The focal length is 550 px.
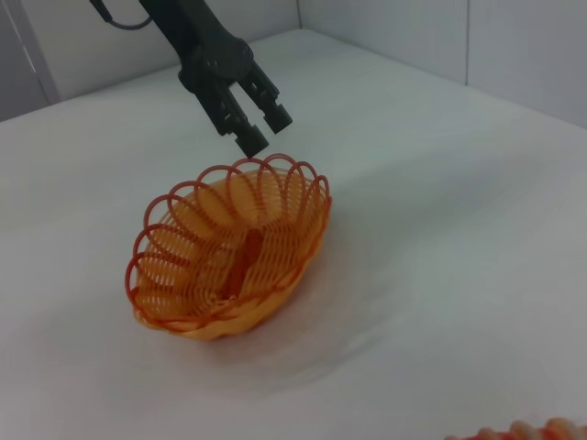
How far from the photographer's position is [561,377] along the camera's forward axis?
0.291 m

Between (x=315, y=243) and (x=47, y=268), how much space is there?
22.9 centimetres

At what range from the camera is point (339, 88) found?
67.1cm

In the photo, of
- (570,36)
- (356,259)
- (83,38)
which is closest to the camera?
(356,259)

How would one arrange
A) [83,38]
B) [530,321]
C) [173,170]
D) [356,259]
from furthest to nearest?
[83,38]
[173,170]
[356,259]
[530,321]

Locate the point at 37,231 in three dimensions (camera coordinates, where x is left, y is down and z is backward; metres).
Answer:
(0.236, 0.009, -0.504)

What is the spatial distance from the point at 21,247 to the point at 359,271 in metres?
0.299

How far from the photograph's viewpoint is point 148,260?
0.384 m

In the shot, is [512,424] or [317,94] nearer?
[512,424]

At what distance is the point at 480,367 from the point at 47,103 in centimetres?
72.4

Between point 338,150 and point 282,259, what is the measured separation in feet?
0.616

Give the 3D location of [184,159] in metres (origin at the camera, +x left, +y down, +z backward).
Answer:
(0.120, -0.065, -0.579)

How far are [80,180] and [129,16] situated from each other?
32.2 cm

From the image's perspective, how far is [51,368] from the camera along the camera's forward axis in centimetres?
35.6

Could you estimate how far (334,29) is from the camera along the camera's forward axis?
0.819m

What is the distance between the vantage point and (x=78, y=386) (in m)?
0.341

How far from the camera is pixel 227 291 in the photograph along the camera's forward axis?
14.84 inches

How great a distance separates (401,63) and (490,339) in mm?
468

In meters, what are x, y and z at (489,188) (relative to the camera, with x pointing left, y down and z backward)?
(-0.151, -0.026, -0.444)

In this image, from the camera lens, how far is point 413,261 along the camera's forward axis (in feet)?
1.265

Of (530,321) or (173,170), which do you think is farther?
(173,170)

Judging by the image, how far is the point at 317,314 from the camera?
1.172 ft

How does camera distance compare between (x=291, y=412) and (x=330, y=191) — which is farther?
(x=330, y=191)
